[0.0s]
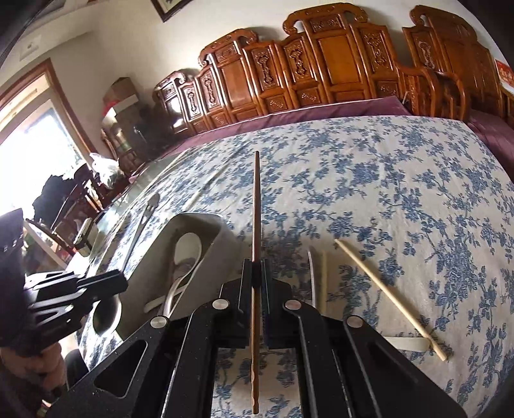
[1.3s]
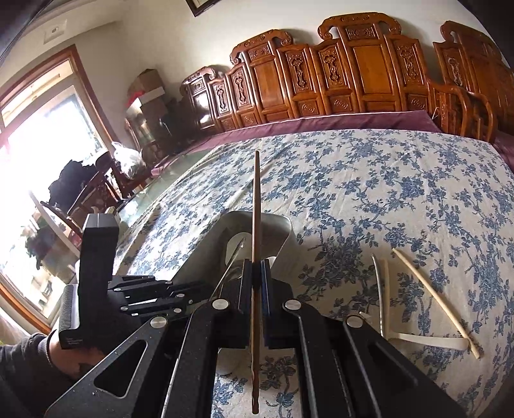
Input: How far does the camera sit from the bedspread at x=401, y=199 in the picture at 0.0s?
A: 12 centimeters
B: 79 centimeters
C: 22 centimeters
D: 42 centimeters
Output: C
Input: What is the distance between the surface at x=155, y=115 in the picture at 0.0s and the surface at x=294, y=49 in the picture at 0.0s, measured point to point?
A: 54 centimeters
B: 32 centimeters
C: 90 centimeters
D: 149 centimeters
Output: D
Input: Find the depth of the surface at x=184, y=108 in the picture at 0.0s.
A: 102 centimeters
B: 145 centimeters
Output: B
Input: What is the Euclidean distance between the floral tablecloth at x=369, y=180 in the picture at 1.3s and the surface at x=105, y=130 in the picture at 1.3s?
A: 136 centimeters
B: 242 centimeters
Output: B
